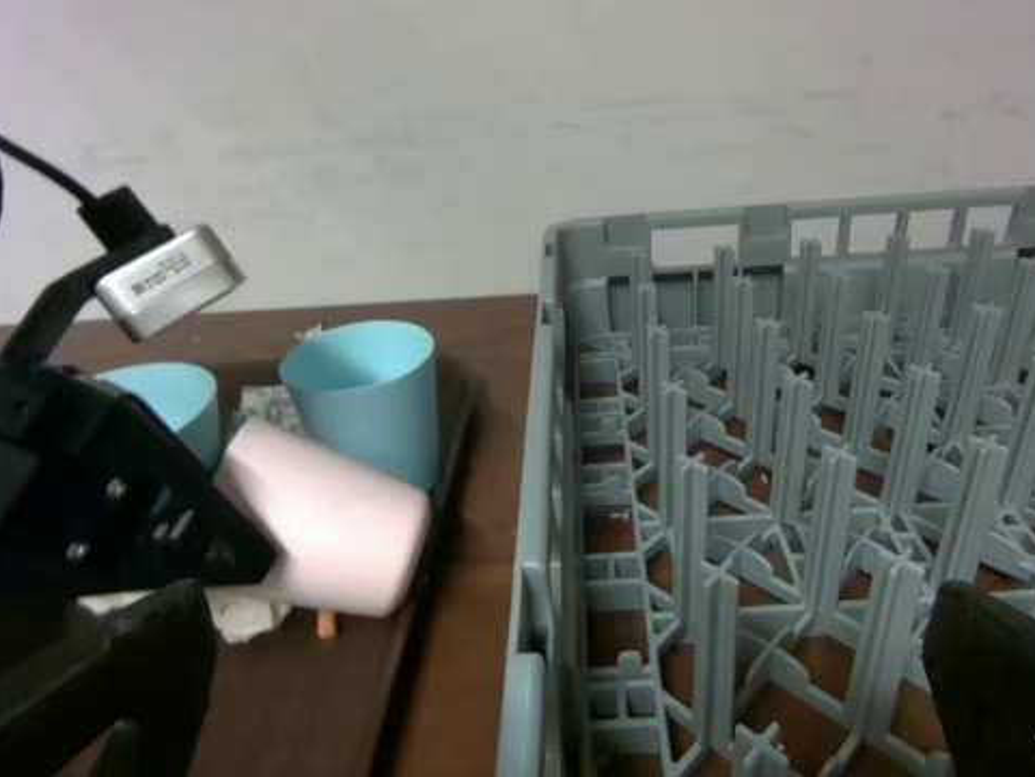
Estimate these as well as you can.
How far is the small grey box from me, looking through this camera? Roughly is fine. Write numbers in words.
Answer:
twenty-four centimetres
Determine the length of the small grey box. Roughly is fine. Write numbers in words.
Answer:
four centimetres
Quick one: is the small grey box under 1 centimetre wide?
Answer:
no
How far off is the white printed label from whoever took this picture? Roughly is fine. Write numbers in words.
Answer:
twenty-three centimetres
